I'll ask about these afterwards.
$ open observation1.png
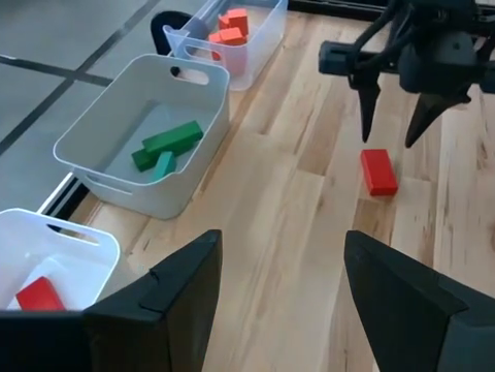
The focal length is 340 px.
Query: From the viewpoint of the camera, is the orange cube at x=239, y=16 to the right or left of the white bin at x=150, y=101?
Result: right
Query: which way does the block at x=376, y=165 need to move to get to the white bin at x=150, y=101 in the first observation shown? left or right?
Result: left
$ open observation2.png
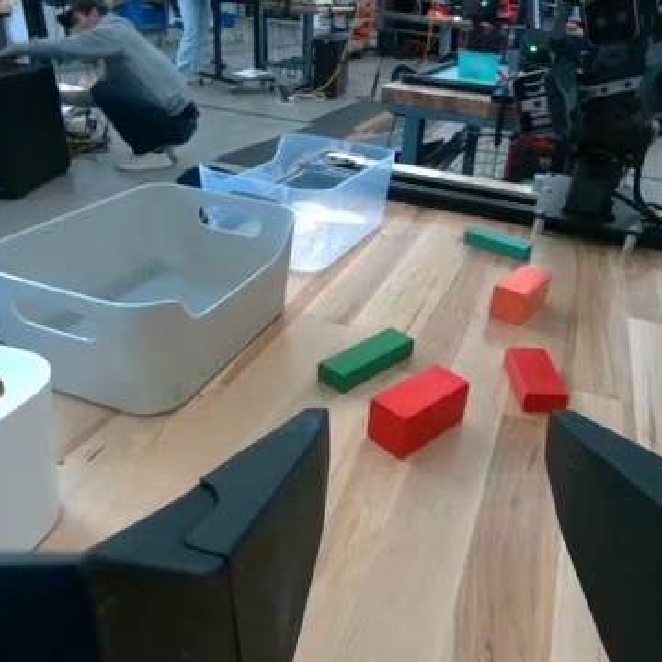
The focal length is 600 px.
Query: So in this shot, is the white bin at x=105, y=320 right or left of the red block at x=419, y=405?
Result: left
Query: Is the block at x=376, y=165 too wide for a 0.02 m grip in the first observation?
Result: Yes.
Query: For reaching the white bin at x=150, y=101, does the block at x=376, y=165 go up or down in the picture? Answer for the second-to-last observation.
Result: up
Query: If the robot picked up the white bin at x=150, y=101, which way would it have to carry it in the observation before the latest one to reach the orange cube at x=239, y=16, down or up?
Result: up
